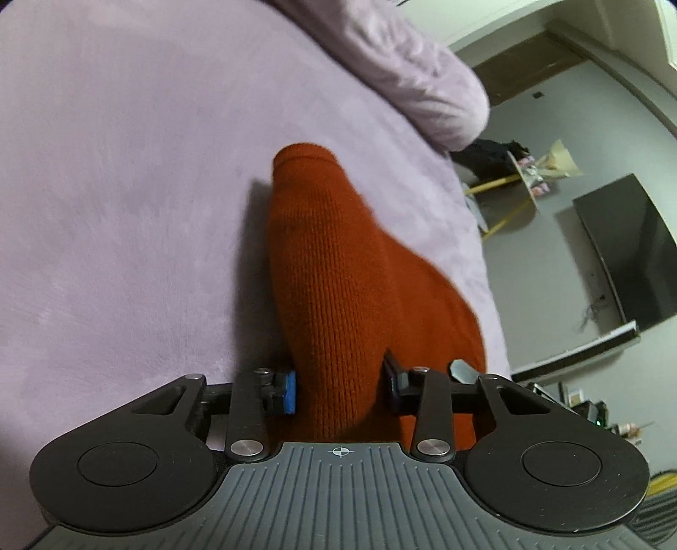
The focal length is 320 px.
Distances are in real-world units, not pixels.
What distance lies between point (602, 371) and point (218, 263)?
191.4 centimetres

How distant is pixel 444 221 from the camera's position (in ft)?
1.652

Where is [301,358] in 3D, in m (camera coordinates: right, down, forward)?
(-0.015, 0.031, 0.125)

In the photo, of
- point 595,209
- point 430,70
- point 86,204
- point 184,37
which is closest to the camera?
point 86,204

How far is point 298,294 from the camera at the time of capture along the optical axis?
0.445 ft

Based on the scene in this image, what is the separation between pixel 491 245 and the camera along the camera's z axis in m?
2.051

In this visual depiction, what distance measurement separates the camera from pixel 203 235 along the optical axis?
0.554 ft

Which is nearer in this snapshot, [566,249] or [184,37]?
[184,37]

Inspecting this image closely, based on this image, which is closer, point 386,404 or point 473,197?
point 386,404

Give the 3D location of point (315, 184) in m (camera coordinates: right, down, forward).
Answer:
(-0.013, -0.051, 0.163)

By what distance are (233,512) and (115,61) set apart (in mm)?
278

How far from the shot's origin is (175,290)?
143 mm

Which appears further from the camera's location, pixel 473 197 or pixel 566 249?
pixel 473 197

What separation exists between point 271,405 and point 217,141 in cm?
19.0

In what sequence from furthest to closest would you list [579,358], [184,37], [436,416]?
[579,358] > [184,37] > [436,416]

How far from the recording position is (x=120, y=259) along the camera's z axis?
0.127 metres

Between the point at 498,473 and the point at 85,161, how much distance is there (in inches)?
8.45

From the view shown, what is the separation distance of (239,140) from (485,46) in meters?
3.899

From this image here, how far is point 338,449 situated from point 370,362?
0.215 feet

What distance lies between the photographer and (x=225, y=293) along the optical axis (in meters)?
0.165

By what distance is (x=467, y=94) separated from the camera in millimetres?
635

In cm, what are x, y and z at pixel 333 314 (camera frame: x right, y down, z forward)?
(-0.2, 1.4, 13.1)

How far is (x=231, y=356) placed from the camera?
0.502ft
